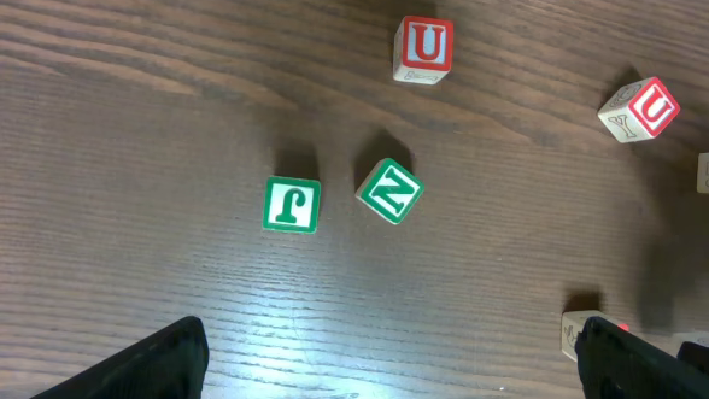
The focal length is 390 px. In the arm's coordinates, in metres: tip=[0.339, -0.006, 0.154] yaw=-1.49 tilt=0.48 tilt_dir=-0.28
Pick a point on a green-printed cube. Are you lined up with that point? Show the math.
Green-printed cube: at (390, 191)
Going straight down, the gripper lands at: (341, 250)
Error right in the image ≈ 0.026 m
Error up in the image ≈ 0.039 m
Image right, in the arm's axes = (cos(yaw), sin(yaw)) = (cos(-1.49), sin(-1.49)) = (0.081, -0.997)
Image up, in the arm's axes = (-sin(yaw), cos(yaw)) = (0.997, 0.081)
Move = error right × image right + error up × image up = 0.026 × (0.081, -0.997) + 0.039 × (0.997, 0.081) = (0.041, -0.023) m
Target = tip + move = (0.339, -0.006) + (0.041, -0.023) = (0.380, -0.029) m
Distance to move = √(0.041² + (-0.023)²) = 0.047 m
Lined up (within 0.02 m)? 0.047 ≥ 0.02, so no
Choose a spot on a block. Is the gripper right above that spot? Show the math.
Block: at (639, 111)
Going straight down, the gripper lands at: (341, 250)
Error right in the image ≈ 0.190 m
Error up in the image ≈ 0.094 m
Image right, in the arm's axes = (cos(yaw), sin(yaw)) = (cos(-1.49), sin(-1.49)) = (0.081, -0.997)
Image up, in the arm's axes = (-sin(yaw), cos(yaw)) = (0.997, 0.081)
Move = error right × image right + error up × image up = 0.190 × (0.081, -0.997) + 0.094 × (0.997, 0.081) = (0.109, -0.182) m
Target = tip + move = (0.339, -0.006) + (0.109, -0.182) = (0.448, -0.188) m
Distance to move = √(0.109² + (-0.182)²) = 0.212 m
Lined up (within 0.02 m)? 0.212 ≥ 0.02, so no
